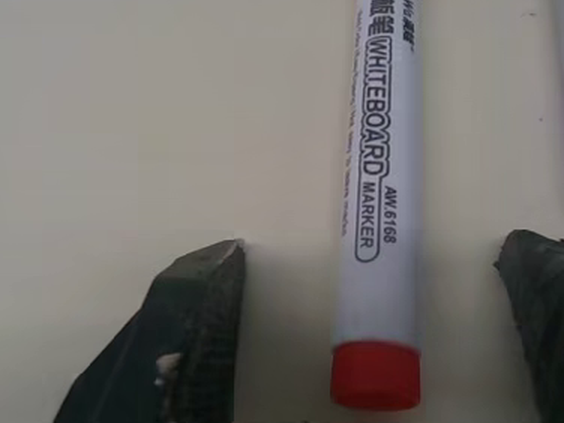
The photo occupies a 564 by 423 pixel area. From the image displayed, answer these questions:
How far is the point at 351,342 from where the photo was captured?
3.57 inches

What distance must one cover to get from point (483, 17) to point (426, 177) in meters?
0.05

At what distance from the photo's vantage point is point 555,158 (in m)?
0.12

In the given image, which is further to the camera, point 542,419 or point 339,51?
point 339,51

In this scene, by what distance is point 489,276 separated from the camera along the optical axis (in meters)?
0.10

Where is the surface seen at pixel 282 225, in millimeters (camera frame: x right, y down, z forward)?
(0, 3, 111)

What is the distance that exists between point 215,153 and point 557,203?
2.68 inches

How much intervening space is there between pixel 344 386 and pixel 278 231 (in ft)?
0.11

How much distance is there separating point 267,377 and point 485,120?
2.71 inches

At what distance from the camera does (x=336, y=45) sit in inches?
5.29

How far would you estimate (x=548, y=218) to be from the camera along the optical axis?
4.30 inches

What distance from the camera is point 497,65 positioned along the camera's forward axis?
5.08 inches

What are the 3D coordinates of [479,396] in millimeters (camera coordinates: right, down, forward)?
(32, 30, 93)

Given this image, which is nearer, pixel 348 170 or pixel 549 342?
pixel 549 342

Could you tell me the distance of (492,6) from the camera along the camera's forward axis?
0.454 feet

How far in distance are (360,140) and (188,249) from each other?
0.123 ft

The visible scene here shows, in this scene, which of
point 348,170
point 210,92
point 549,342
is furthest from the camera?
point 210,92

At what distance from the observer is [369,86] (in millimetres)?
114

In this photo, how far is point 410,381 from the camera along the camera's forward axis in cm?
8.8

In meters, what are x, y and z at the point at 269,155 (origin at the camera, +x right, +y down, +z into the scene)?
(-0.002, -0.011, 0.120)

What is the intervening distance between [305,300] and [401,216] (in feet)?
0.07

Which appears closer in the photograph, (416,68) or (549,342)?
(549,342)

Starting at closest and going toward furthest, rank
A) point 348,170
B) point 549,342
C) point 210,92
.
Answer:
1. point 549,342
2. point 348,170
3. point 210,92
